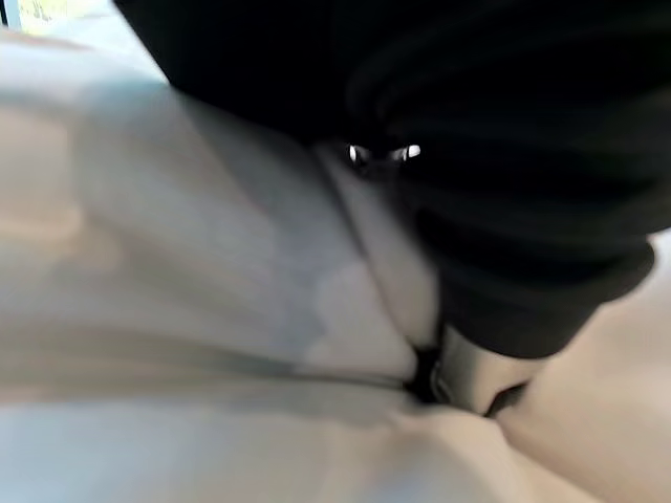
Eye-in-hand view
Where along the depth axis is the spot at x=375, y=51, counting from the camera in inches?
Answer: 2.2 inches
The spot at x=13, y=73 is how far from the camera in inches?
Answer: 3.6 inches
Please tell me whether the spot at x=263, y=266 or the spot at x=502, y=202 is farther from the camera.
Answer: The spot at x=263, y=266
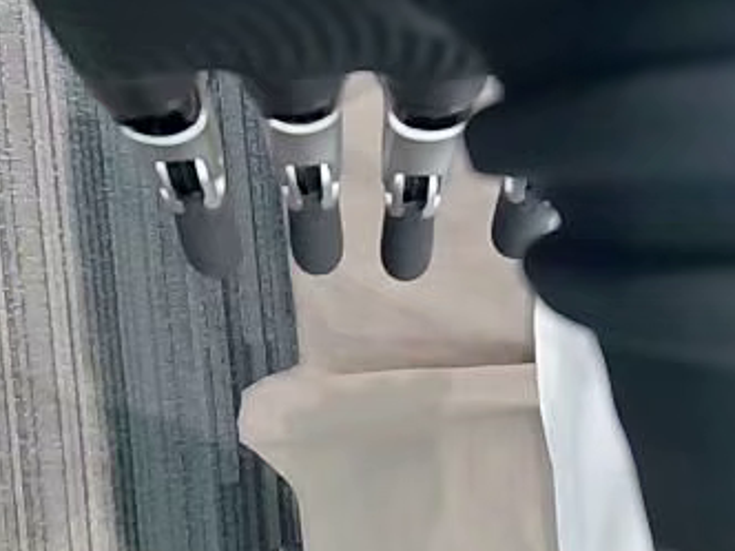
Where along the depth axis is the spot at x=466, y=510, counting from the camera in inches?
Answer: 12.1 inches
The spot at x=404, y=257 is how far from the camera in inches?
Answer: 6.9 inches
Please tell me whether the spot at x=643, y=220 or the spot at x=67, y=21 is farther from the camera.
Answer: The spot at x=67, y=21
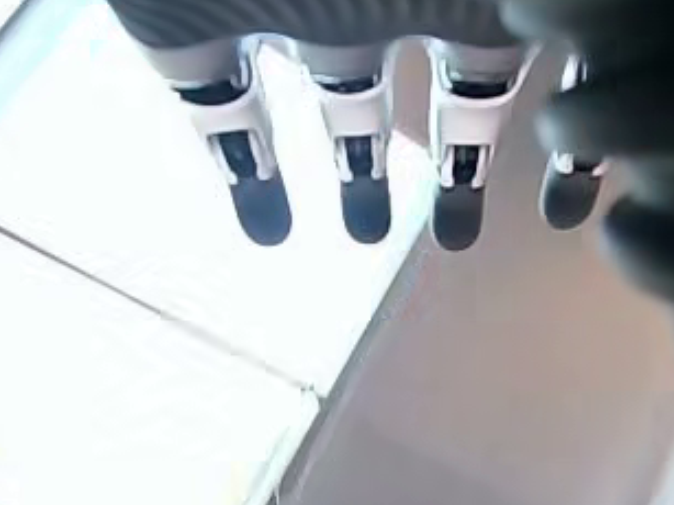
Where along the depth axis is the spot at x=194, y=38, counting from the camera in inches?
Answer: 4.0 inches
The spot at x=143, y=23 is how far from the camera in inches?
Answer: 3.9 inches
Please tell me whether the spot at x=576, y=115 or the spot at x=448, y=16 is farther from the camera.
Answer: The spot at x=448, y=16
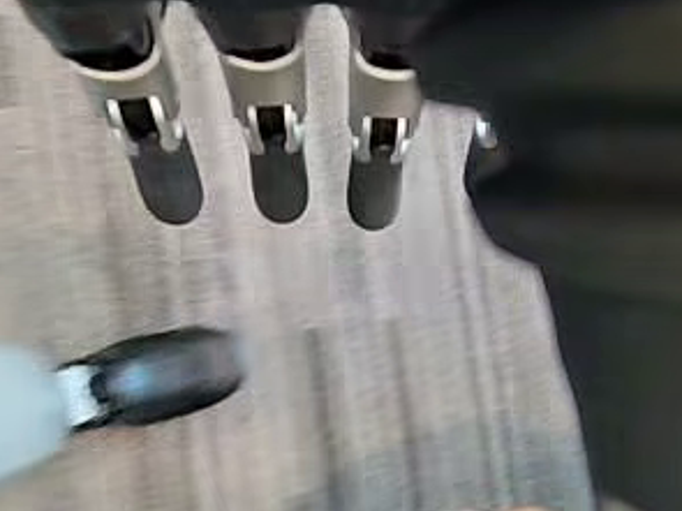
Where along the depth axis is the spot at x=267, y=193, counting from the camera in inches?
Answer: 7.6 inches
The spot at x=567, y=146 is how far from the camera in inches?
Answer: 2.5 inches
